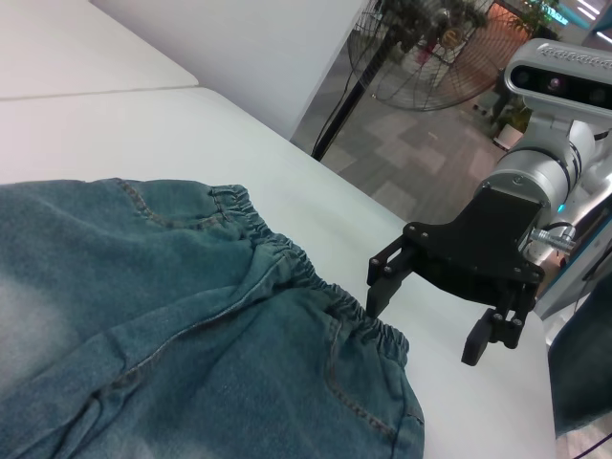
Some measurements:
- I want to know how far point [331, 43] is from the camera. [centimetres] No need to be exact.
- ~83 centimetres.
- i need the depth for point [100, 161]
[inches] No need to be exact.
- ~21 inches.
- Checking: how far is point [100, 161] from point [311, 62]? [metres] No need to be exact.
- ~0.42 metres.
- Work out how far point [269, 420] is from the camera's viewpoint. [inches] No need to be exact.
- ~14 inches.
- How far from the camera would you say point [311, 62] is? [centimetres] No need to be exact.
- ~85 centimetres.
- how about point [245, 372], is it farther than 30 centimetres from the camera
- Yep.
